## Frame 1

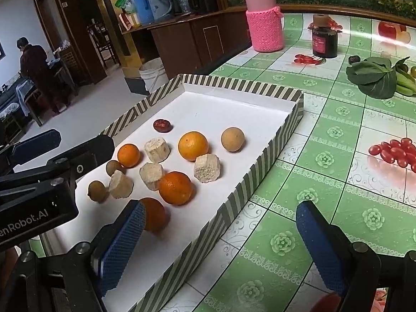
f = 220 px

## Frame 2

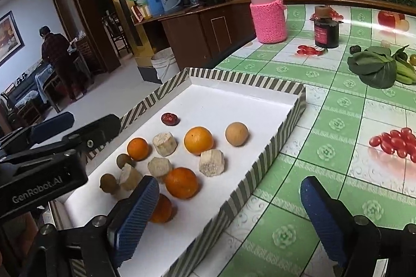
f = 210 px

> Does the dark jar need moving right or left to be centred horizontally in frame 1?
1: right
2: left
2
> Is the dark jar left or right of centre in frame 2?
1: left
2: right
2
